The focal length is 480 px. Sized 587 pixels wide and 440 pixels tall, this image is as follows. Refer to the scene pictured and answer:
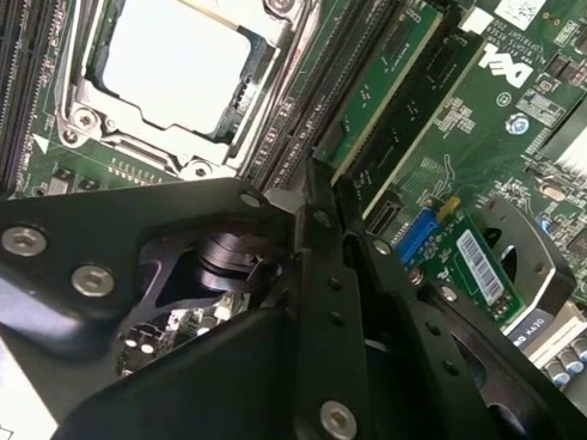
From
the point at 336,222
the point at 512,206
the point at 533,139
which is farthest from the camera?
the point at 533,139

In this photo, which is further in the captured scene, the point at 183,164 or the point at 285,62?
the point at 183,164

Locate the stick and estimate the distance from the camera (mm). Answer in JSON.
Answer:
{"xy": [386, 79], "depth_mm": 154}

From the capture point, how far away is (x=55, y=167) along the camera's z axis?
0.188 m

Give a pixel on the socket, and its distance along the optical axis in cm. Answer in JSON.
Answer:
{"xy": [182, 56], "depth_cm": 15.8}

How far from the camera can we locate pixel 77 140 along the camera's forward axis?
182 millimetres

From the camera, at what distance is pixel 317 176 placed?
0.155 metres

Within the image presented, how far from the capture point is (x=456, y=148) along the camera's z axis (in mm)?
182

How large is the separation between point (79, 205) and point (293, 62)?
0.100 m

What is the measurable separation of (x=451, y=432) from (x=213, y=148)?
0.133 m

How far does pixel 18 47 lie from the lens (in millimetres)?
164

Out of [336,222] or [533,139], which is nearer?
[336,222]

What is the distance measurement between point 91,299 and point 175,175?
0.394 ft

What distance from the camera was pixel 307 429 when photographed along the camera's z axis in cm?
6.2

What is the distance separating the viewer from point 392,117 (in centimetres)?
16.7

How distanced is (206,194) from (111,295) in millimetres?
43

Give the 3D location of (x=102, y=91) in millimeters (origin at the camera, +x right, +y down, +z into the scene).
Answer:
(-68, -46, 166)

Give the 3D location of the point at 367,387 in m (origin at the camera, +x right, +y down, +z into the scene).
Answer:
(0.011, 0.026, 0.074)

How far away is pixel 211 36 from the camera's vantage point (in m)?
0.155
